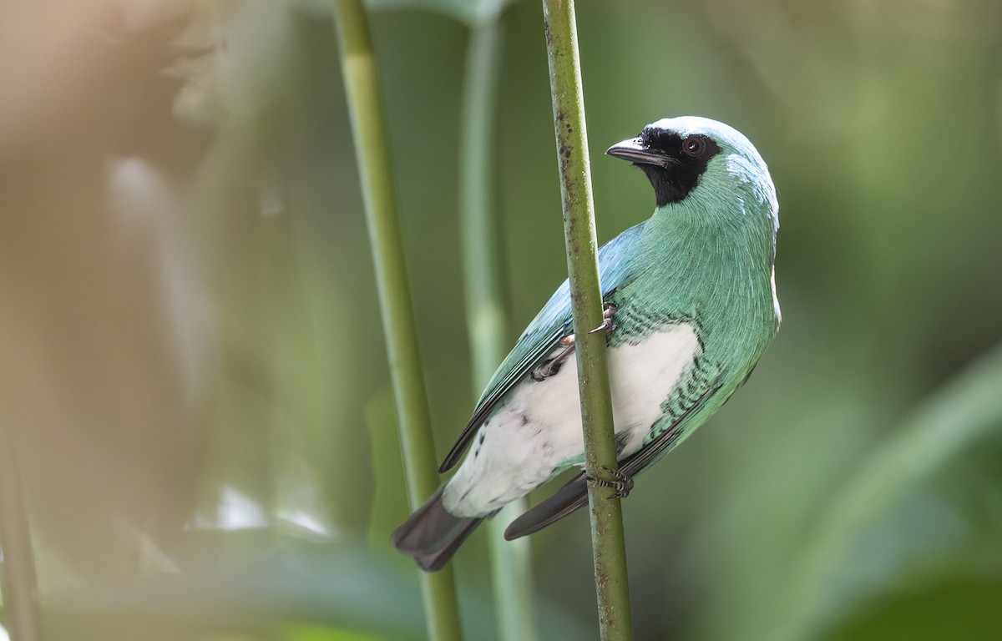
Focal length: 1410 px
### So how far away from us is the bird in this picture? Give it in cm.
The depth is 32.8 cm.

